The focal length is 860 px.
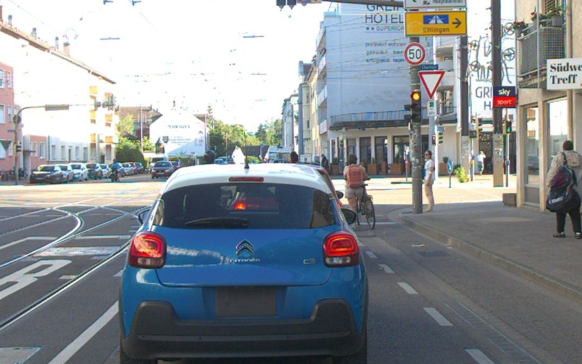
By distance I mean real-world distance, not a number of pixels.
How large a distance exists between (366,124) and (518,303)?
59495 mm

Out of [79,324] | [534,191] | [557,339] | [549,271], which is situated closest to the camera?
[557,339]

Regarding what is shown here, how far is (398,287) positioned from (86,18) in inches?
1743

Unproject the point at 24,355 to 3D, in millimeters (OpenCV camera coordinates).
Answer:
(-2103, 1304, 7005)

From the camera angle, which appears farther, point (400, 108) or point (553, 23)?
point (400, 108)

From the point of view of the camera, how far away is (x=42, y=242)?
16.6 m

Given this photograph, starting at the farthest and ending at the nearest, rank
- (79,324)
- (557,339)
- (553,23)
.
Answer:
(553,23) > (79,324) > (557,339)

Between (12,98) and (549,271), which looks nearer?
(549,271)

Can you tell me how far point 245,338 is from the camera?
5481 millimetres

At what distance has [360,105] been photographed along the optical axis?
73.7 metres

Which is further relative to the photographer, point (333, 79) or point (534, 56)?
point (333, 79)

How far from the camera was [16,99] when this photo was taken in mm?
75672

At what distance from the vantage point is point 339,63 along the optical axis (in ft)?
242

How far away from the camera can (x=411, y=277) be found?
1172 centimetres

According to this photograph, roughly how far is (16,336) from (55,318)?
88 centimetres

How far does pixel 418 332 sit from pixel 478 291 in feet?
8.08

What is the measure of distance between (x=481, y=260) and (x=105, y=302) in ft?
19.7

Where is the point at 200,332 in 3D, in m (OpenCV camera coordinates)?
(-0.56, 0.90, 5.46)

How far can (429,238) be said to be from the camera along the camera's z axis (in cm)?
1717

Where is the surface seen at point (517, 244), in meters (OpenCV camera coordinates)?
(3.68, 0.97, 13.88)

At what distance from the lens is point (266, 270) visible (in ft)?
18.3

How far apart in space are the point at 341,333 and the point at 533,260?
22.5 feet

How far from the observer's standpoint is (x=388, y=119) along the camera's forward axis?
7390 cm
